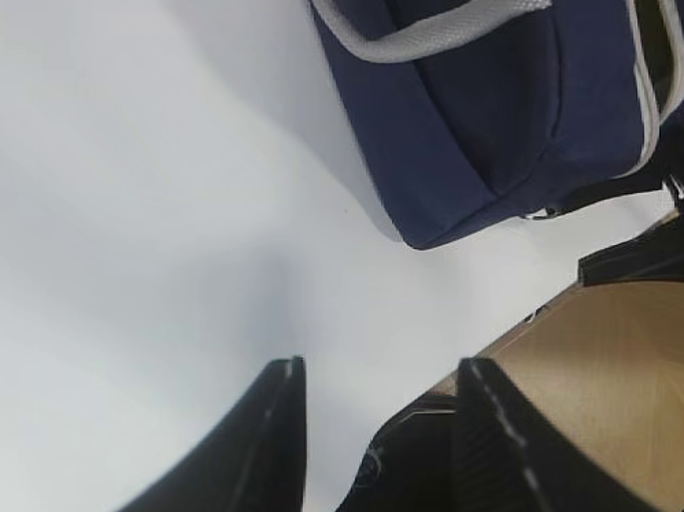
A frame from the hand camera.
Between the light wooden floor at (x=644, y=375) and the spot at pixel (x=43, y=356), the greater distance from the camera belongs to the light wooden floor at (x=644, y=375).
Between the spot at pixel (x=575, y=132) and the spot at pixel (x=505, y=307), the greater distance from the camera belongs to the spot at pixel (x=505, y=307).
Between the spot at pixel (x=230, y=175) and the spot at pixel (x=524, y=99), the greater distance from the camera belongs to the spot at pixel (x=230, y=175).
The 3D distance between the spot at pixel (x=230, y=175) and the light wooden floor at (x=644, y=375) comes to 1240 millimetres.
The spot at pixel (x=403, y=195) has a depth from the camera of 403 millimetres.
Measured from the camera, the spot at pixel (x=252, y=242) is 428 millimetres away.
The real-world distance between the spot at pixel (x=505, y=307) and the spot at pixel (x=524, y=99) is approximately 213 millimetres.
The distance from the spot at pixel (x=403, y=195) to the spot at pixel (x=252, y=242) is 101 millimetres.
